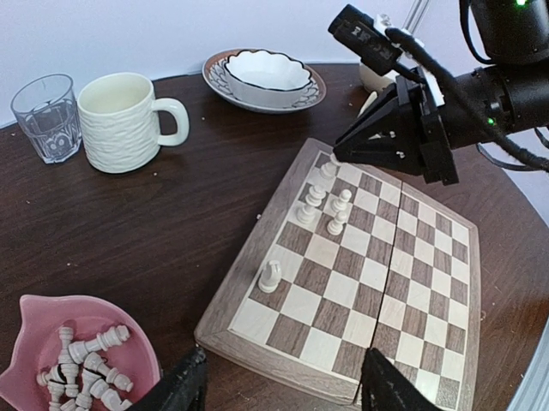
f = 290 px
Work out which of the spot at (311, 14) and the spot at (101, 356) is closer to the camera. the spot at (101, 356)
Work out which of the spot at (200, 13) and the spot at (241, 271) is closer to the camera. the spot at (241, 271)
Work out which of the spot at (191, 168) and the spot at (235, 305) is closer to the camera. the spot at (235, 305)
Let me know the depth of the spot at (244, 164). 358 millimetres
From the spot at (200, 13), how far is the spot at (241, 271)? 431 millimetres
